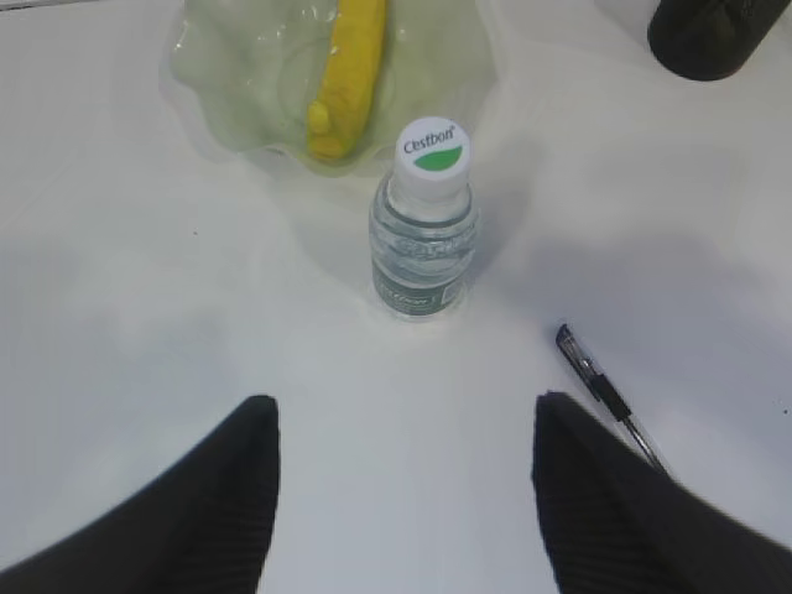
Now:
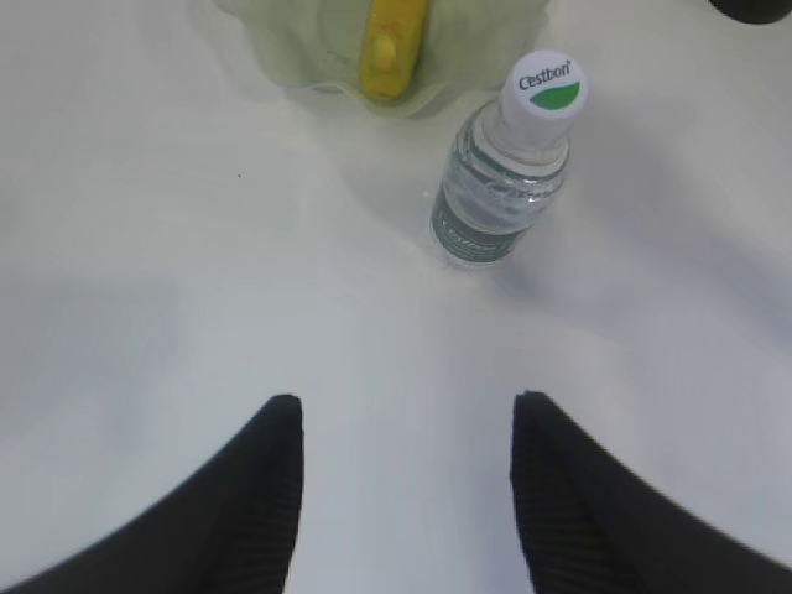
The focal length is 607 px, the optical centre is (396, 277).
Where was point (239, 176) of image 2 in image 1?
[195, 234]
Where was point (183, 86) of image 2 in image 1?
[148, 151]
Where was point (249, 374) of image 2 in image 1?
[192, 428]
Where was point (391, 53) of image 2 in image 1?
[324, 118]
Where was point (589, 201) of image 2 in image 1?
[535, 254]
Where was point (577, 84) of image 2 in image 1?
[459, 148]
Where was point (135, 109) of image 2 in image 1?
[101, 173]
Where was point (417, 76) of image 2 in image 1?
[368, 137]
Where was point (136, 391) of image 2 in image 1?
[82, 445]
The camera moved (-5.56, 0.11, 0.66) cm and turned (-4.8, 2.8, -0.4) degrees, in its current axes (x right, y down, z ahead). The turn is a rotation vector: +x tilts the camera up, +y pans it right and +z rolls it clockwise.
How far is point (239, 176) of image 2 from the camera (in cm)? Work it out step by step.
In image 1: (195, 234)
Lens distortion: small
Without the rotation = (195, 234) rotated by (4.8, -2.8, 0.4) degrees = (160, 180)
Disparity in x = 160 - 239 = -79 px
Pixels from centre = 160 - 396 = -236 px
Depth = (focal length * move right - pixels from centre * move ahead) / disparity = (607 * (-5.56) - (-236) * 0.66) / (-79) = (-3374.92 - (-155.76)) / (-79) = -3219.16 / (-79) = 40.7 cm
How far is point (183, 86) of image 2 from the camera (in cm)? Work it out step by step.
In image 1: (148, 151)
Lens distortion: small
Without the rotation = (148, 151) rotated by (4.8, -2.8, 0.4) degrees = (108, 92)
Disparity in x = 108 - 183 = -75 px
Pixels from centre = 108 - 396 = -288 px
Depth = (focal length * move right - pixels from centre * move ahead) / disparity = (607 * (-5.56) - (-288) * 0.66) / (-75) = (-3374.92 - (-190.08)) / (-75) = -3184.84 / (-75) = 42.5 cm
